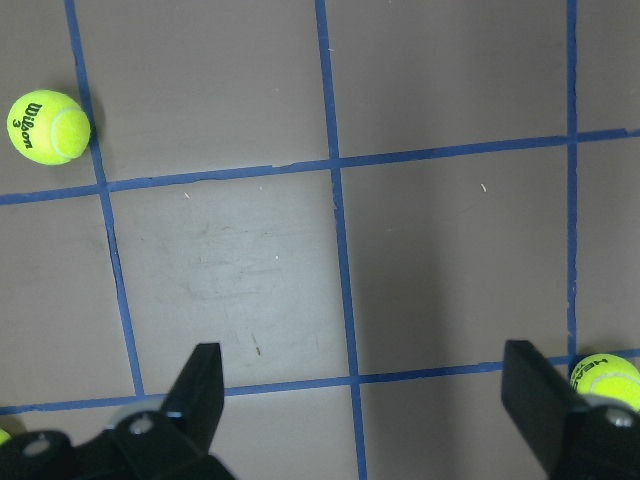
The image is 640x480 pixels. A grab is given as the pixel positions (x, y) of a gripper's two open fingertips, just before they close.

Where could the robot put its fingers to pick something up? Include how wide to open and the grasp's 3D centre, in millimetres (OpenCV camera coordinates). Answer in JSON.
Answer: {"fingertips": [[51, 78], [54, 175]], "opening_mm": 88, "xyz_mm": [-256, -103, 434]}

